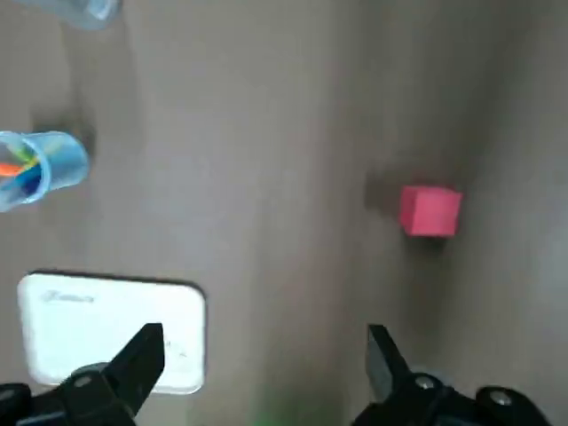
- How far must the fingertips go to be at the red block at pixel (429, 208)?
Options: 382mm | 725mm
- 382mm
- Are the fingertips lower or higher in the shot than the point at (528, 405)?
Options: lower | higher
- higher
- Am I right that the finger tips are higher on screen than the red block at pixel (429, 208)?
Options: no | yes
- no
